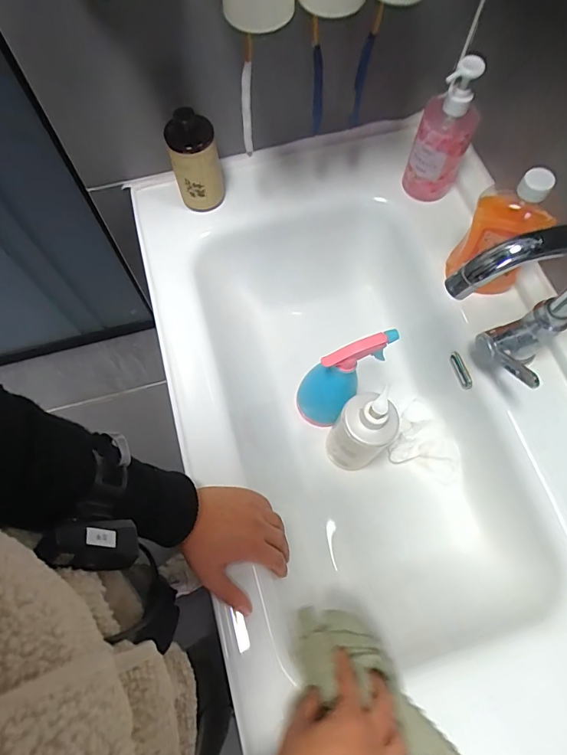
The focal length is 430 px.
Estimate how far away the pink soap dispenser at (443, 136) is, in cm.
55.4
